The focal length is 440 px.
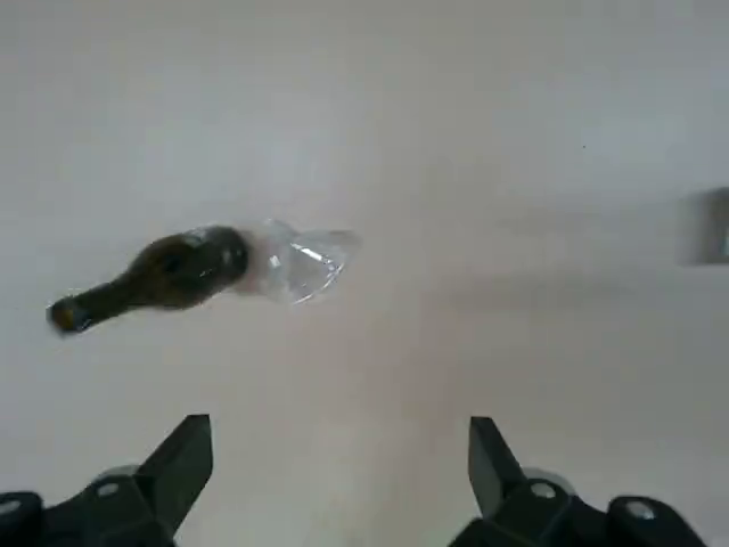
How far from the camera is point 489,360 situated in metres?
0.614

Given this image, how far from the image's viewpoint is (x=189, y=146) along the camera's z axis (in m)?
0.579

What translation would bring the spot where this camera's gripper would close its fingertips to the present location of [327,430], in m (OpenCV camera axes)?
(-0.049, 0.171, 0.494)

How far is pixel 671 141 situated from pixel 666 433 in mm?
399

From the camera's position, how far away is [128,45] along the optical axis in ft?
1.833

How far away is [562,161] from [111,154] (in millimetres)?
591

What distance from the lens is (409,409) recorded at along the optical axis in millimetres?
635

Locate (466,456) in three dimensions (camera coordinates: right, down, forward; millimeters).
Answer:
(146, 259, 645)

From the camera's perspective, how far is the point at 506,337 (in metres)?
0.606

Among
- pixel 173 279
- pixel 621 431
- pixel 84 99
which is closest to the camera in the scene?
pixel 173 279

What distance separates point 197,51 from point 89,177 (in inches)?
8.87

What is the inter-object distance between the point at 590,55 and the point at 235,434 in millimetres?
699

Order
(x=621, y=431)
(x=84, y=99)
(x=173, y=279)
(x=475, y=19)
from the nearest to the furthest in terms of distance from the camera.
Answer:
(x=173, y=279) < (x=475, y=19) < (x=84, y=99) < (x=621, y=431)

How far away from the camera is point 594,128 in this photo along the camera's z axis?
1.784 ft

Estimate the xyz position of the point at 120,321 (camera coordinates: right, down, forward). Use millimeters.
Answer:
(-357, 61, 636)

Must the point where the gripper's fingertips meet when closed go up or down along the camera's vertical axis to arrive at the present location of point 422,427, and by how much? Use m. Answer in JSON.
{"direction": "down", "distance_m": 0.164}

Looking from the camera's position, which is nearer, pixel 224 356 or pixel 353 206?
pixel 353 206

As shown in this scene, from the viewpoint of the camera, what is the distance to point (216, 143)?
0.576 m

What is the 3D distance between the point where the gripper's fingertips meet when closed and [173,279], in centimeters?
35.2

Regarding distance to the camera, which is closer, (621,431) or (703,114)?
(703,114)

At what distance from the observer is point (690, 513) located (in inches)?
25.24

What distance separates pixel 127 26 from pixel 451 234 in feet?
1.610

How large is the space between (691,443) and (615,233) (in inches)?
12.90

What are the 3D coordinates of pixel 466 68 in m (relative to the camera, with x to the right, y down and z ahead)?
(0.123, -0.259, 0.539)

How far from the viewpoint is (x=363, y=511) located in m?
0.674

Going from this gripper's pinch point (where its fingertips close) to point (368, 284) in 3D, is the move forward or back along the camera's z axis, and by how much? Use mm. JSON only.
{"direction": "forward", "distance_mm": 446}

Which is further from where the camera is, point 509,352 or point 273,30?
point 509,352
